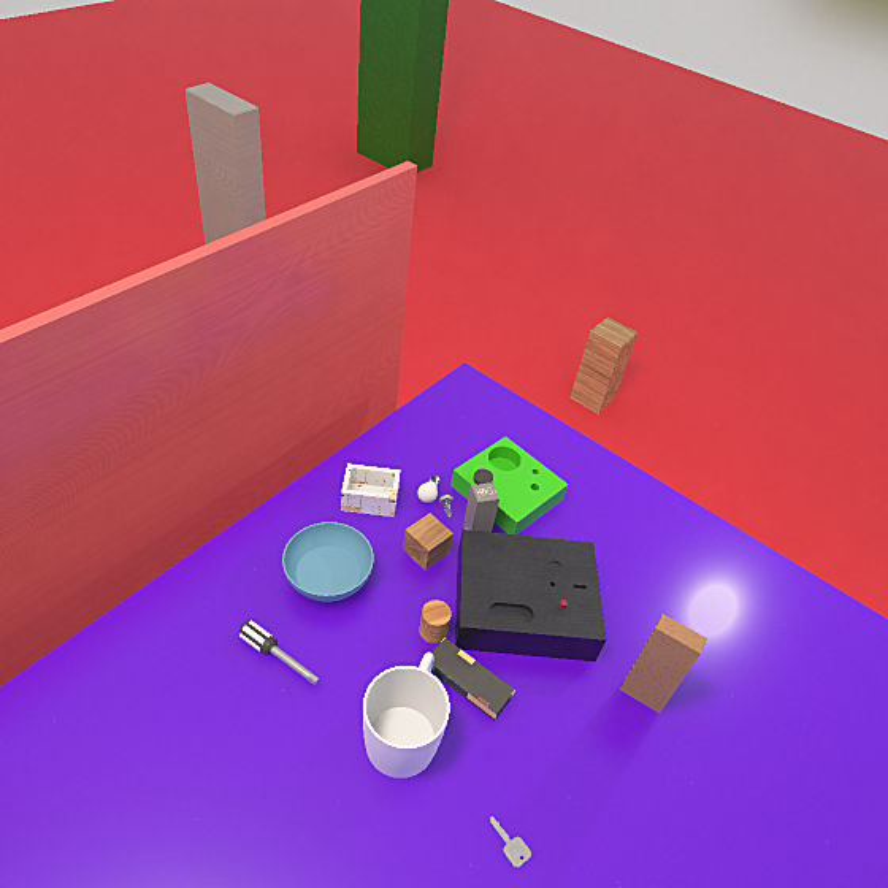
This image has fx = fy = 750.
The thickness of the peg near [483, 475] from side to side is 28 mm.
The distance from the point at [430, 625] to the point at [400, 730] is 121 mm.
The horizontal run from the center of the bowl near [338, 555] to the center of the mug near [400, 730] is 235 mm.
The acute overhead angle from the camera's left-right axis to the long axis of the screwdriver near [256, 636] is 35°.
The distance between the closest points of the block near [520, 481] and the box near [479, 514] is 12 mm.
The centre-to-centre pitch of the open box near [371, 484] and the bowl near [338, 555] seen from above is 139 mm.
